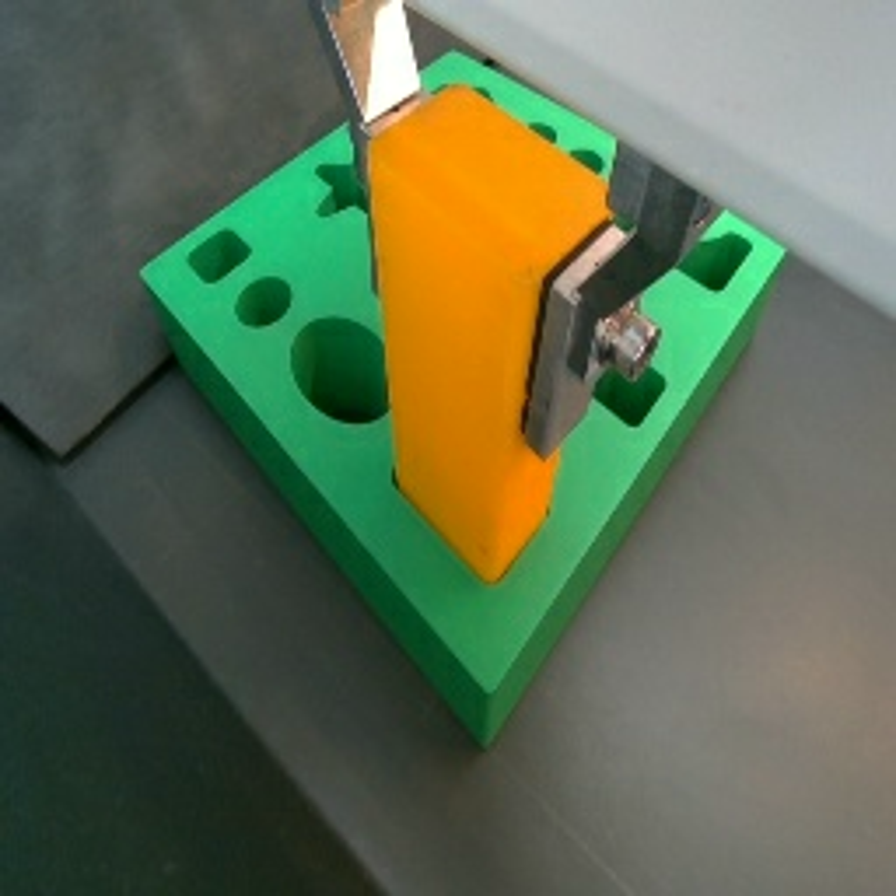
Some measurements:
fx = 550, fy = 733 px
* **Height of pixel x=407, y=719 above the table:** 0.0 cm.
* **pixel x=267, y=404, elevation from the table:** 5.1 cm.
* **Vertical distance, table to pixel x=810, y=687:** 0.0 cm.
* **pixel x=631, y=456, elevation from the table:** 5.0 cm.
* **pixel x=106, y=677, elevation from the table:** 2.5 cm.
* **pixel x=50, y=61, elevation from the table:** 9.7 cm.
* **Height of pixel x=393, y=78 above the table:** 15.4 cm.
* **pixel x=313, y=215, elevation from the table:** 5.2 cm.
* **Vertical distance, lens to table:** 21.7 cm.
